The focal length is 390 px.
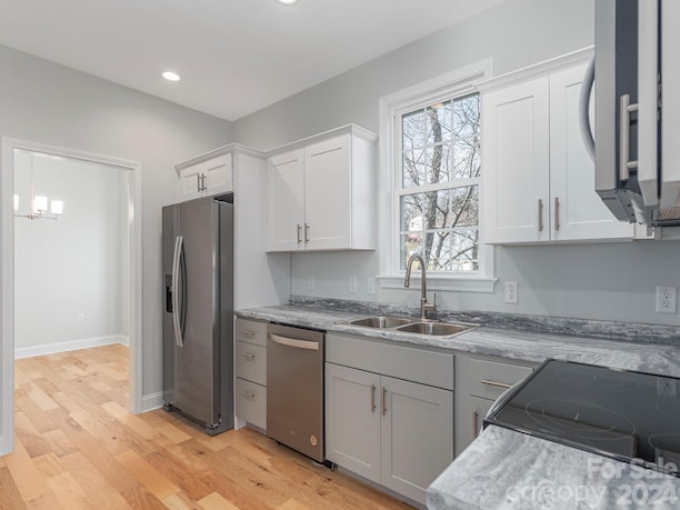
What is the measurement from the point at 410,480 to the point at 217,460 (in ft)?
4.27

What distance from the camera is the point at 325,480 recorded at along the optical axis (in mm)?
2266

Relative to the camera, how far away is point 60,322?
5.43 m

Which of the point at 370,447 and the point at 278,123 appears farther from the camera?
the point at 278,123

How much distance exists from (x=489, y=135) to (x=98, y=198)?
229 inches

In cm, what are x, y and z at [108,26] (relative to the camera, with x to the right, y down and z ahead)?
(-148, -147, 252)

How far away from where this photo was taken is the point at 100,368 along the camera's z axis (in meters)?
4.63

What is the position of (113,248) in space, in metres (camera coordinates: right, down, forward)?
(-3.44, -0.10, 5.98)

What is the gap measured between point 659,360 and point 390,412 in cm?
118

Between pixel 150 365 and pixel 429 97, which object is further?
pixel 150 365

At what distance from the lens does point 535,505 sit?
19.2 inches

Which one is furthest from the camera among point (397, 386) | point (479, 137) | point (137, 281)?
point (137, 281)

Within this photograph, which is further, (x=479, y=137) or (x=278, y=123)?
(x=278, y=123)

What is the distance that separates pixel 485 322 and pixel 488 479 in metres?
1.85

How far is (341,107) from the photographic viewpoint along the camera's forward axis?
3.13m

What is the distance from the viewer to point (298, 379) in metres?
2.49

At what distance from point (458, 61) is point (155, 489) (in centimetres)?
314

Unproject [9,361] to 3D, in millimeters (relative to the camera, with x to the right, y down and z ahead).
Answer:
(-2246, 726, 2682)

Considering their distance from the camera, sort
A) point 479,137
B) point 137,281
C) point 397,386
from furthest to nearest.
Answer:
point 137,281 > point 479,137 > point 397,386

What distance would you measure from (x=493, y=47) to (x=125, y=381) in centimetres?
449

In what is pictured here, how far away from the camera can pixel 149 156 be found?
350cm

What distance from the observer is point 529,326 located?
2107 millimetres

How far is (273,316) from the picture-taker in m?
2.72
